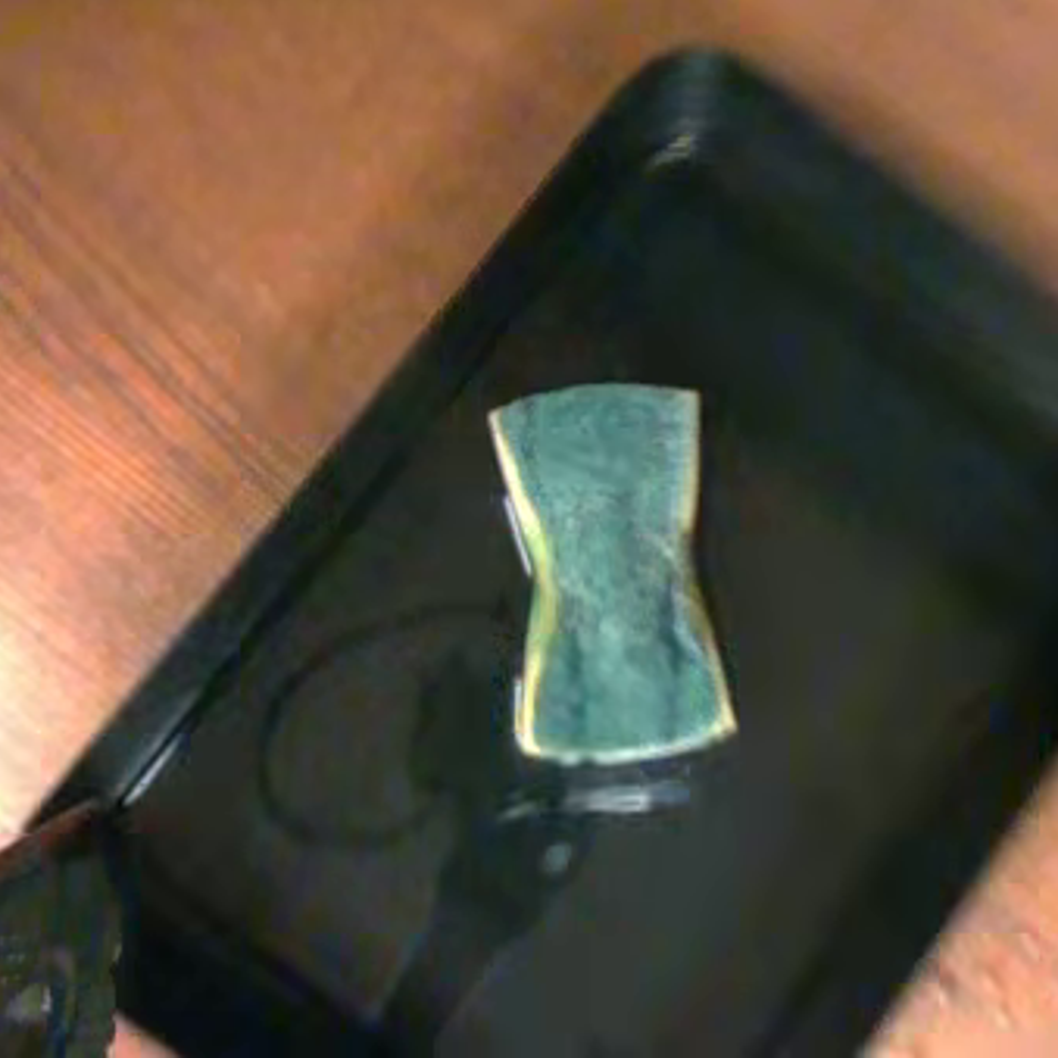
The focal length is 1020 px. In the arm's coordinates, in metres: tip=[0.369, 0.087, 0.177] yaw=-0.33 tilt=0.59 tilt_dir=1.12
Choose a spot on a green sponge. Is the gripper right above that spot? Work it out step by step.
Green sponge: pixel (622, 694)
Going straight down, the gripper lands at: (585, 718)
Error right in the picture: about 0.008 m
Error up in the picture: about 0.006 m
Picture right, in the arm's axes = (cos(yaw), sin(yaw)) = (cos(-0.33), sin(-0.33)) = (0.946, -0.324)
Picture up, in the arm's axes = (-sin(yaw), cos(yaw)) = (0.324, 0.946)
Move = error right * picture right + error up * picture up = 0.008 * (0.946, -0.324) + 0.006 * (0.324, 0.946) = (0.010, 0.003) m
Target = tip + move = (0.369, 0.087) + (0.010, 0.003) = (0.379, 0.090) m
Length of the move = sqrt(0.010^2 + 0.003^2) = 0.010 m
Lined up (within 0.02 m)? 0.010 < 0.02, so yes
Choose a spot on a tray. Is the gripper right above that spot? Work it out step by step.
Tray: pixel (962, 475)
Going straight down, the gripper lands at: (585, 718)
Error right in the picture: about 0.107 m
Error up in the picture: about 0.066 m
Picture right, in the arm's axes = (cos(yaw), sin(yaw)) = (cos(-0.33), sin(-0.33)) = (0.946, -0.324)
Picture up, in the arm's axes = (-sin(yaw), cos(yaw)) = (0.324, 0.946)
Move = error right * picture right + error up * picture up = 0.107 * (0.946, -0.324) + 0.066 * (0.324, 0.946) = (0.123, 0.028) m
Target = tip + move = (0.369, 0.087) + (0.123, 0.028) = (0.492, 0.115) m
Length of the move = sqrt(0.123^2 + 0.028^2) = 0.126 m
Lined up (within 0.02 m)? 0.126 >= 0.02, so no
